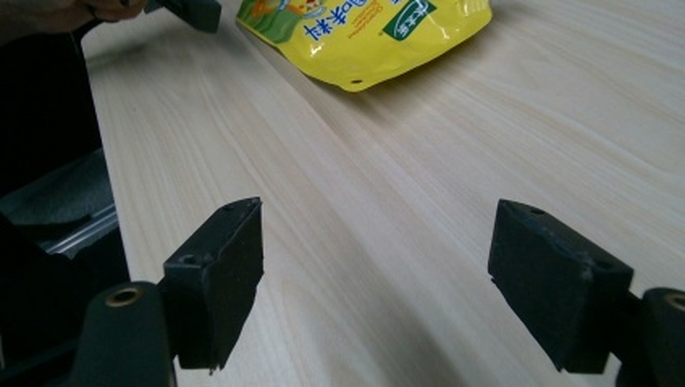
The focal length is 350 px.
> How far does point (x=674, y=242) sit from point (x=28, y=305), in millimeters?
414 millimeters
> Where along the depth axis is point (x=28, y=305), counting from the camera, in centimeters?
28.2 centimeters
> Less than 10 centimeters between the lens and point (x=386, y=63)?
Nope
